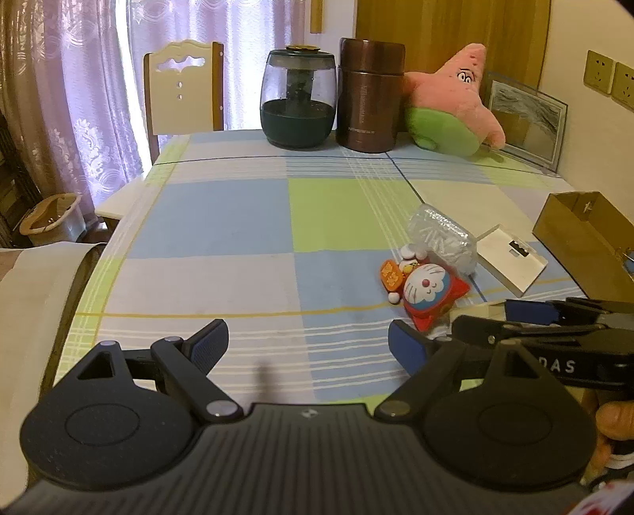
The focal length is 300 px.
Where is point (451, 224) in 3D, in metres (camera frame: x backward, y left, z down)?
(-0.206, -0.108, -0.021)

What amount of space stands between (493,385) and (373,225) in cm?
26.6

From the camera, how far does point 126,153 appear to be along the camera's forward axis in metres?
1.22

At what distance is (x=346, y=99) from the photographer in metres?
0.43

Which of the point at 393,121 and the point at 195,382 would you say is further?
the point at 393,121

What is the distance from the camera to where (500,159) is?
496 millimetres

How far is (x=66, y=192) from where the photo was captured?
1.28 metres

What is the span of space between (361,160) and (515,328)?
36.2 cm

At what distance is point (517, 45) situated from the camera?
0.41 meters

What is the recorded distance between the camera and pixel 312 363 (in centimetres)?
19.5

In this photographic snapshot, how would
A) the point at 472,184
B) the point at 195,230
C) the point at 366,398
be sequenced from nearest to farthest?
1. the point at 366,398
2. the point at 195,230
3. the point at 472,184

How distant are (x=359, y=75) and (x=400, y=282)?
33.5 centimetres

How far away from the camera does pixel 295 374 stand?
0.19m

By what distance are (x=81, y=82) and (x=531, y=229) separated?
1.71m

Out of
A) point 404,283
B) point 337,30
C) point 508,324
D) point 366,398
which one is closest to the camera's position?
point 508,324

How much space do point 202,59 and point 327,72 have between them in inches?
28.62

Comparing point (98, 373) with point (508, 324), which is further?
point (508, 324)

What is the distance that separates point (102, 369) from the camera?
7.3cm

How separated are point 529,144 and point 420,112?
29.6cm

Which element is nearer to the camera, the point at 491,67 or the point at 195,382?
the point at 195,382

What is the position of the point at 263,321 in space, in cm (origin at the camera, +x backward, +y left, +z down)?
(-21.9, 3.4, 5.3)

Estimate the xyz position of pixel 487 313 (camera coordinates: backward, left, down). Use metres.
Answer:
(-0.181, -0.128, 0.044)

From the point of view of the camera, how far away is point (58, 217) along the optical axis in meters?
1.21
